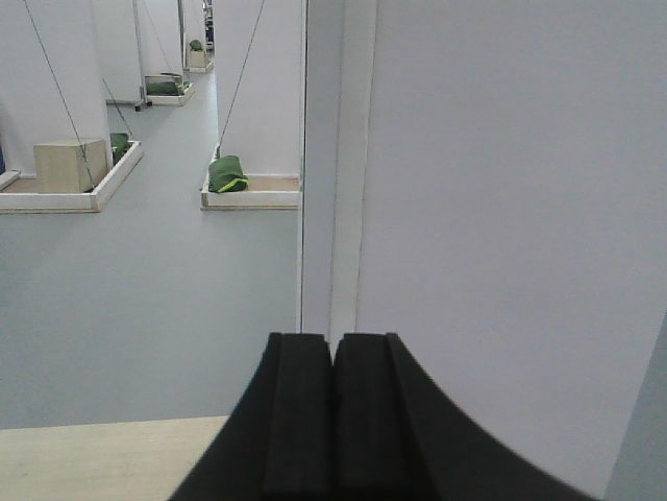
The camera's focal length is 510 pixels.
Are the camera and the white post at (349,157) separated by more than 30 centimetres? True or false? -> True
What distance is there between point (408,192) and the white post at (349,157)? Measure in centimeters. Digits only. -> 7.5
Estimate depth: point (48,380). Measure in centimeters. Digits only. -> 157.0
